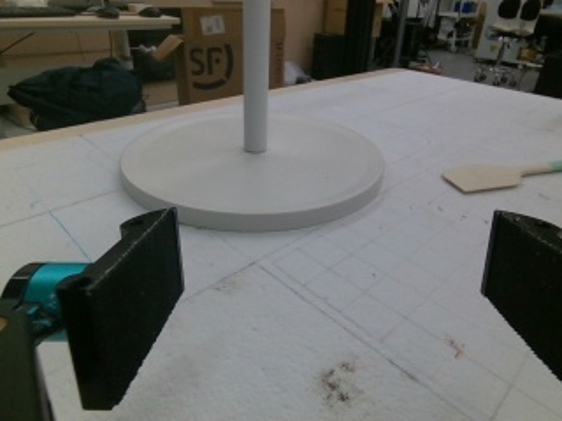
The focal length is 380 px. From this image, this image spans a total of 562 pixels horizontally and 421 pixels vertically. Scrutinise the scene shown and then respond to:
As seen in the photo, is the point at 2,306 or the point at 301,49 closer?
the point at 2,306

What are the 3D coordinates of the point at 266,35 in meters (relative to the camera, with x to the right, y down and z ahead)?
(-0.011, -0.125, 0.272)

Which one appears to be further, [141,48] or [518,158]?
[141,48]

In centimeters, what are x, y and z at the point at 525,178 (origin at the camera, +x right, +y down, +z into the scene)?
(20.7, -2.7, 31.3)

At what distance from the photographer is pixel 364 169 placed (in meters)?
0.290

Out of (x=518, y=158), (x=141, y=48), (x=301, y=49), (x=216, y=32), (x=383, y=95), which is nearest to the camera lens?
(x=518, y=158)

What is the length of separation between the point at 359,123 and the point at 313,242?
9.54 inches

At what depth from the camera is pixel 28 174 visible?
290mm

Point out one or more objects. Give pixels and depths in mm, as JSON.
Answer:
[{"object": "spatula", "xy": [529, 169], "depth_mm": 322}]

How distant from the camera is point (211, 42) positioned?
5.869 feet

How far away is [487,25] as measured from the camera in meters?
3.782

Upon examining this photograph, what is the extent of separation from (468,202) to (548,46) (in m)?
4.316

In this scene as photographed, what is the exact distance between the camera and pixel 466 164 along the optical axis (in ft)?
1.101

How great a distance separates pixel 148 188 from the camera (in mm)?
251

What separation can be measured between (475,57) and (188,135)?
475.6cm

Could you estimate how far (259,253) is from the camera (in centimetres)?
21.4

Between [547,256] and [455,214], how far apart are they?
19.0 centimetres

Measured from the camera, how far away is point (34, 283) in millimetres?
77
